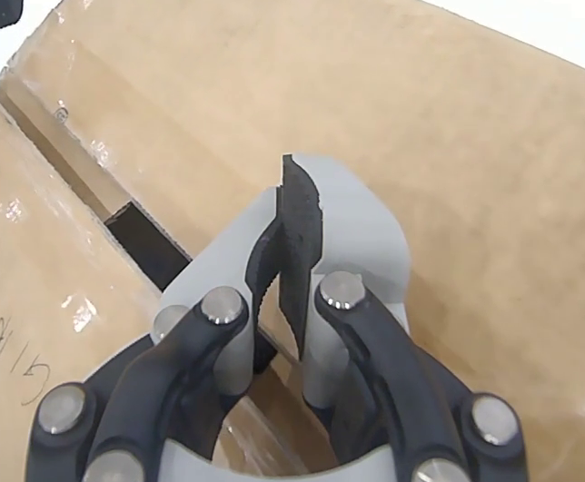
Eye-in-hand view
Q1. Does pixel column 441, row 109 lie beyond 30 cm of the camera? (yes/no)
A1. No.

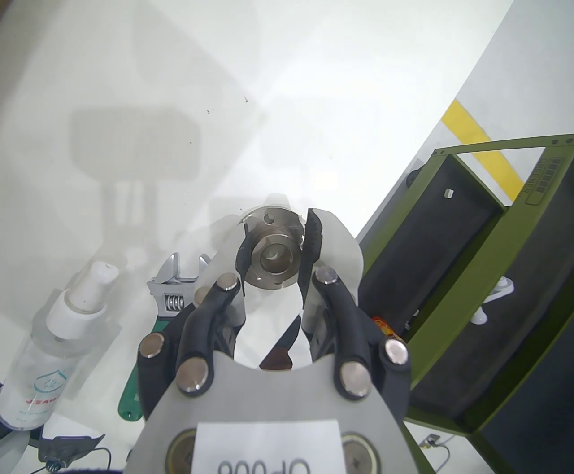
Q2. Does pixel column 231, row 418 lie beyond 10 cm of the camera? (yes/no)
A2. No.

